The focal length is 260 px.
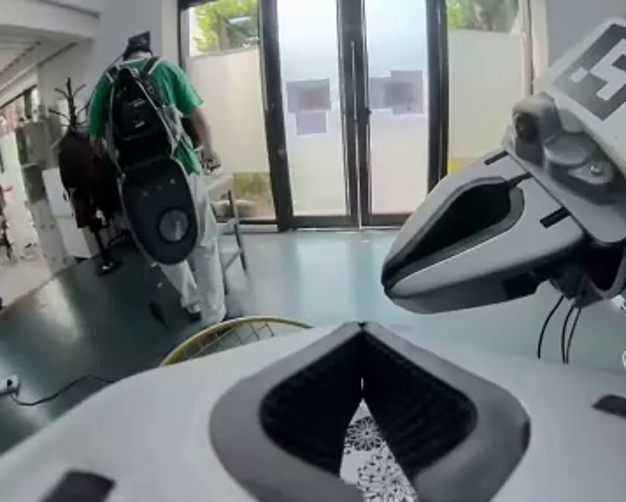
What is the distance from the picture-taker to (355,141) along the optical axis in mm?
2189

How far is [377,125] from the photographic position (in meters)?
2.066

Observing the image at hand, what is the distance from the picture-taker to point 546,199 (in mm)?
101

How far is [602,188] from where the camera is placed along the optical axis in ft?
0.244

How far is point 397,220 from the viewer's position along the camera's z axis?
2.435m

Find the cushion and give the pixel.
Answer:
(372, 478)
